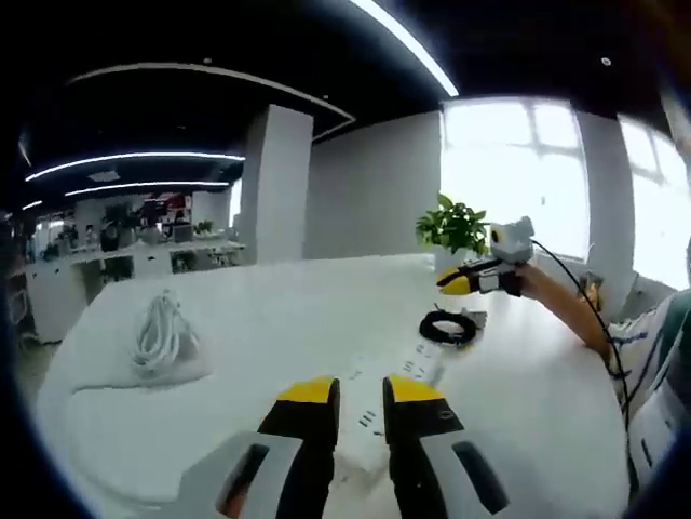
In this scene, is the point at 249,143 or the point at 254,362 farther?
the point at 249,143

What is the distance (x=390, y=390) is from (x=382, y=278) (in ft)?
2.30

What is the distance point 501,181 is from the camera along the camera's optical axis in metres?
1.86

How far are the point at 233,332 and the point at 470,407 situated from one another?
1.124 ft

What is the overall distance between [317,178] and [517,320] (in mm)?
3751

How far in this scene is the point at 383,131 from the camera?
2698mm

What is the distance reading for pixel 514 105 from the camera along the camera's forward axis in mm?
1520

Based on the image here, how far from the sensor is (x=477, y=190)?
6.744ft

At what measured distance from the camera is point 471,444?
0.05m

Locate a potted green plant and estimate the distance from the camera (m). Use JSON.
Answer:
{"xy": [454, 225], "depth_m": 0.915}

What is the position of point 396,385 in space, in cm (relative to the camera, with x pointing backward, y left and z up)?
(-9.4, -1.9, -5.2)

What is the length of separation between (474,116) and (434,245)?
2.10 m

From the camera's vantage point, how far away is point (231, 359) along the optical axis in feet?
0.79

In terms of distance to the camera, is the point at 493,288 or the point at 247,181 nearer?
the point at 493,288

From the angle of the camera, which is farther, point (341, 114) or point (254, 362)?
point (341, 114)

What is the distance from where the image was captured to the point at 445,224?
0.96 m

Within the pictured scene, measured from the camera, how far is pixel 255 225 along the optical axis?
2.41 meters

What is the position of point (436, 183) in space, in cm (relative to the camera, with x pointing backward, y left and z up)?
(-235.1, -92.9, 99.7)
